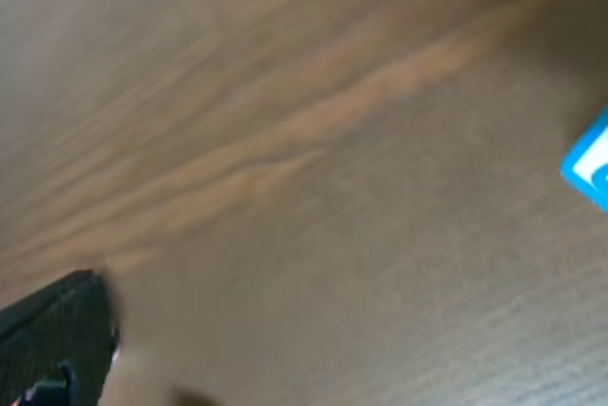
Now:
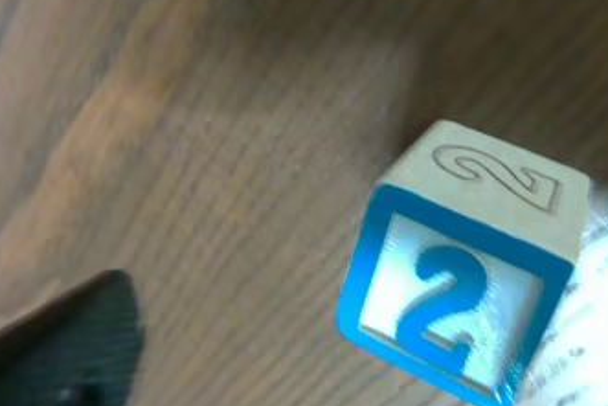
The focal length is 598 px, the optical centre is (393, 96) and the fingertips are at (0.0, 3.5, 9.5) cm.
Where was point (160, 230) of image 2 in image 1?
[422, 134]
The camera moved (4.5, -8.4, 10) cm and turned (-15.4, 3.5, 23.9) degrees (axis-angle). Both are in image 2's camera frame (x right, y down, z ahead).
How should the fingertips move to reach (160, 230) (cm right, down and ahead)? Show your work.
In image 1: (422, 134)
Lens distortion: small
Corrected for the turn = (422, 134) rotated by (15.4, -3.5, -23.9) degrees = (366, -32)
Shift in y = -32 - 230 = -262 px
Pixels from centre = -32 - 96 = -128 px
Depth = (focal length * move down - pixels from centre * move ahead) / shift = (598 * (-8.4) - (-128) * 10) / (-262) = (-5023.2 - (-1280)) / (-262) = -3743.2 / (-262) = 14.3 cm
Right of the camera = (x - centre x) * depth / focal length = (160 - 393) * 14.3 / 598 = -5.6 cm
Down from the camera = (y - centre y) * depth / focal length = (230 - 96) * 14.3 / 598 = 3.2 cm
Offset = (right, down, depth) - fingertips = (-5.6, 3.2, 14.3) - (0.0, 3.5, 9.5) = (-5.6, -0.3, 4.8) cm
Between the fingers? no
